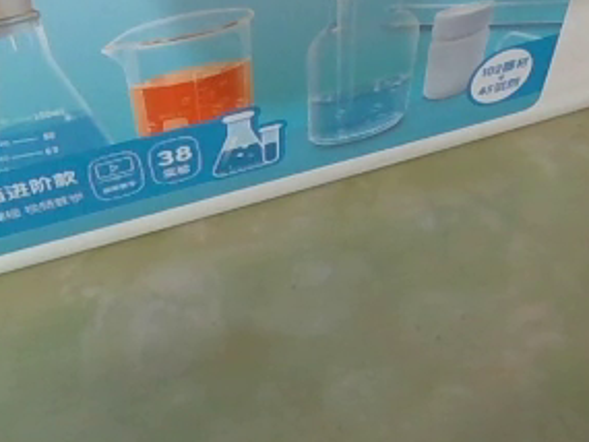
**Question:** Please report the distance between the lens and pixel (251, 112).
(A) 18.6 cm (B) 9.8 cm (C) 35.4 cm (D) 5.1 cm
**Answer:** A

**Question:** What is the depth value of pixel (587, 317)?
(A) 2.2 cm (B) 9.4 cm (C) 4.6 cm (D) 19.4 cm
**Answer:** D

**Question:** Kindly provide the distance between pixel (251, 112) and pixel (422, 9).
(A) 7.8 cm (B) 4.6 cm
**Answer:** B

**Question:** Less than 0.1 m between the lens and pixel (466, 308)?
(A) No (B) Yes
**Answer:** A

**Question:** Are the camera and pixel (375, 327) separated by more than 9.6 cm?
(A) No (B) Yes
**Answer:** B

